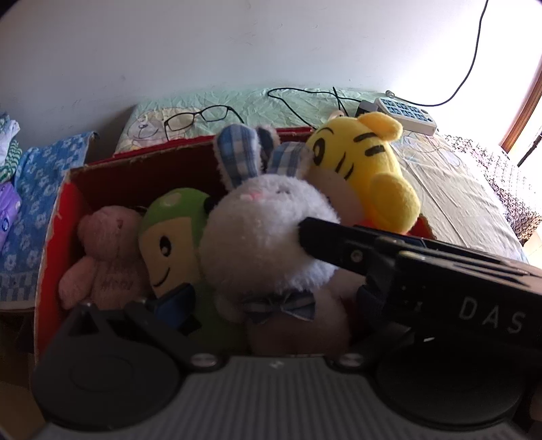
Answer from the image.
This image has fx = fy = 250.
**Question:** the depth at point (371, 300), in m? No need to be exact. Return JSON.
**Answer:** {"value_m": 0.11}

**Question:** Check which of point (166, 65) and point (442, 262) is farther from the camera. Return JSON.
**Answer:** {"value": "point (166, 65)"}

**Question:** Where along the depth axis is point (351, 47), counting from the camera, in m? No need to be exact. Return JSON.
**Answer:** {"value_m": 0.52}

